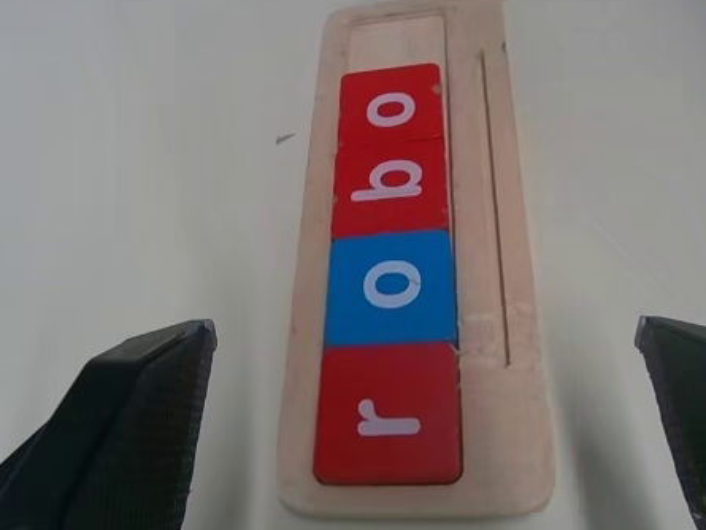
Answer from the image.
Work out whether point [67, 311] or point [175, 91] is the more distant one. Answer in a sentence. Of the two, point [67, 311] and point [175, 91], the farther is point [175, 91].
Which of point [165, 118] or point [517, 268] is the shorter distance from the camera? Answer in a sentence. The nearer to the camera, of point [165, 118] and point [517, 268], is point [517, 268].
Taking 30 centimeters as the threshold, is point [379, 213] beyond it from the camera? No.
